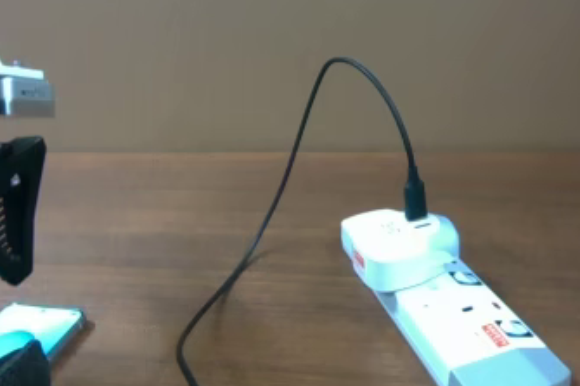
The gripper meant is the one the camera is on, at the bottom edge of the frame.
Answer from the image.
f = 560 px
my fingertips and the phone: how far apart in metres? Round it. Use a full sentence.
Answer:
The separation between the fingertips and the phone measures 0.37 metres.
